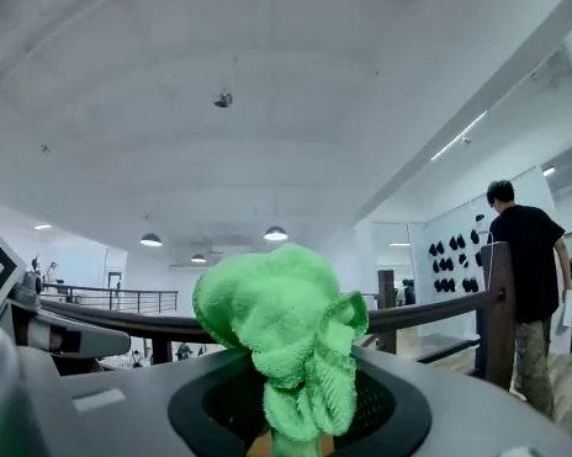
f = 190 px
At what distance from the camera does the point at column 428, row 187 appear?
Maybe 3.14 m.
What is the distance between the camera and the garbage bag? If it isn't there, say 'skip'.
skip
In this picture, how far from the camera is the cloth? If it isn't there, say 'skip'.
Depth: 0.08 m.
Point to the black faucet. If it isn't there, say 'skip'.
skip
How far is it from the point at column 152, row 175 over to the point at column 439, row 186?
About 5.70 m, straight-line.
